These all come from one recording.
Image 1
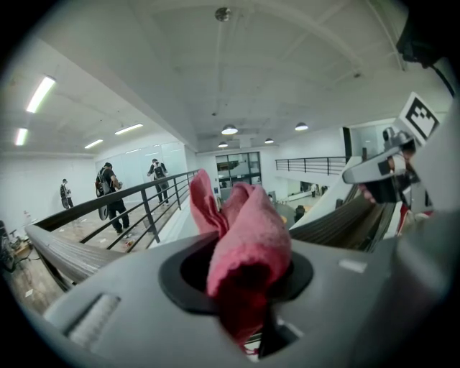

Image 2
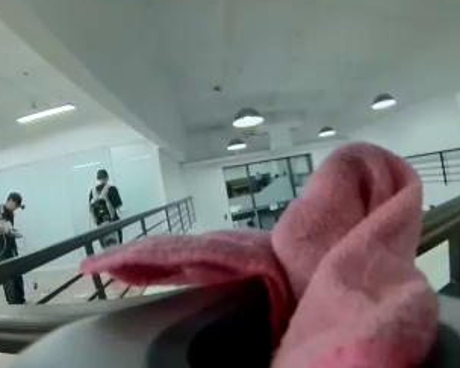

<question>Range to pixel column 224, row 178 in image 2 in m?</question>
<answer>Pixel column 224, row 178 in image 2 sits about 8.07m away.</answer>
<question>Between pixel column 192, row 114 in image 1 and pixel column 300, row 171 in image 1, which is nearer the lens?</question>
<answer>Pixel column 192, row 114 in image 1.</answer>
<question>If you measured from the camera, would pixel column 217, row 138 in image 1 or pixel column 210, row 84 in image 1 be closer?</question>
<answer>Pixel column 210, row 84 in image 1 sits closer.</answer>
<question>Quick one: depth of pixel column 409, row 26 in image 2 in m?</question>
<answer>Estimated at 2.83m.</answer>
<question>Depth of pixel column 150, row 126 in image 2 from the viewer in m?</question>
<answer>It's about 3.31m away.</answer>
